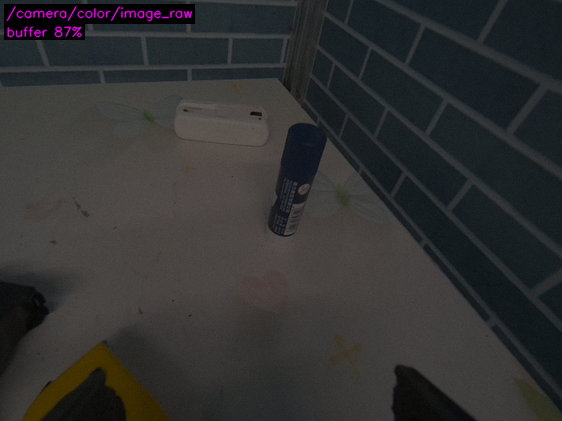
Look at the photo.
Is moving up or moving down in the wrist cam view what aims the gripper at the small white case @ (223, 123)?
up
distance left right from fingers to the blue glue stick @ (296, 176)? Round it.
right 0.03 metres
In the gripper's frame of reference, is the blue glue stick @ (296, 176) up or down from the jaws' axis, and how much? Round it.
up 0.02 metres
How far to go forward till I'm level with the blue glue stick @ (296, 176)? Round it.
roughly 0.13 metres
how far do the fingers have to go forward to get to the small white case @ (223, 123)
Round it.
roughly 0.27 metres
